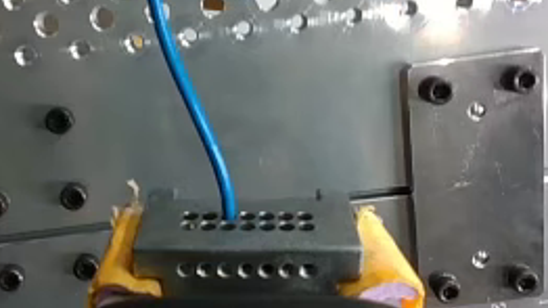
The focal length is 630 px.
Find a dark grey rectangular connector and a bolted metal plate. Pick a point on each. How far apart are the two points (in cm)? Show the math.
Dark grey rectangular connector: pixel (287, 250), depth ~ 10.8 cm
Bolted metal plate: pixel (475, 133), depth ~ 23.7 cm
Difference across the image ~ 8.4 cm
Depth difference = 23.7 - 10.8 = 12.9 cm
Distance = sqrt(difference across the image**2 + depth difference**2) = sqrt(8.4**2 + 12.9**2) = 15.4 cm
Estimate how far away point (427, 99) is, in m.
0.23
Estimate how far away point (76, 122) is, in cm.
23.6
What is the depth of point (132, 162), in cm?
24.0
